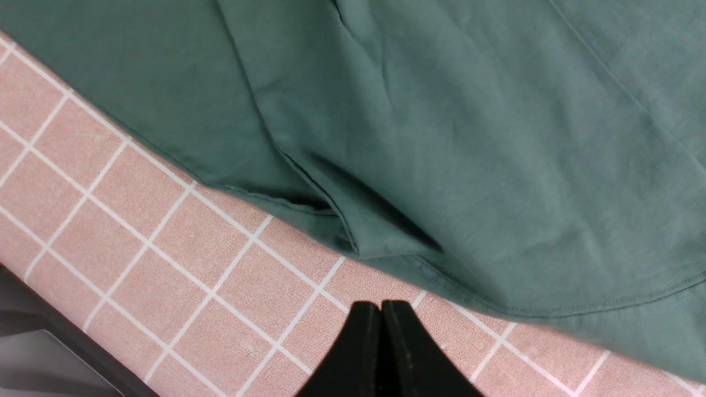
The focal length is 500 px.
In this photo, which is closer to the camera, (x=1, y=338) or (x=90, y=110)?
(x=90, y=110)

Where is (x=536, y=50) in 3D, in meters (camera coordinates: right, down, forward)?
(0.098, -0.089, 0.284)

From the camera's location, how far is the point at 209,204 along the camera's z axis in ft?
0.98

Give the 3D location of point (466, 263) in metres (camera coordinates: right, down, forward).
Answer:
(0.058, 0.032, 0.280)

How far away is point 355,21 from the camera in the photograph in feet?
0.93

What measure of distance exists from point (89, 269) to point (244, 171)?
0.366 ft

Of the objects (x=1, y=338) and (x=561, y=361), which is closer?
(x=561, y=361)

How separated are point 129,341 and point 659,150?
1.057ft

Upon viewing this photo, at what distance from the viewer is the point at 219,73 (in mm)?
298

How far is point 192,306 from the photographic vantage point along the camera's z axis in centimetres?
29.6

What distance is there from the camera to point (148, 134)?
30.1cm

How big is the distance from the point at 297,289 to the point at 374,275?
1.80 inches

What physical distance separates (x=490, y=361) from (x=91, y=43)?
0.30 meters

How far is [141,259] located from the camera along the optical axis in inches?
11.78

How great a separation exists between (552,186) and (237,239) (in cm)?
18.4

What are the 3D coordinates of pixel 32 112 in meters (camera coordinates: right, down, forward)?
(-0.204, -0.059, 0.310)

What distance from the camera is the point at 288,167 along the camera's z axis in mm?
286

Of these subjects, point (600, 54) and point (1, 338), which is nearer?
point (600, 54)

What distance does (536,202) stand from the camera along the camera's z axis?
0.918 feet

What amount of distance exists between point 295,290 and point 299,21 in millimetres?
156

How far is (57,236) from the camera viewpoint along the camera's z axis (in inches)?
11.98
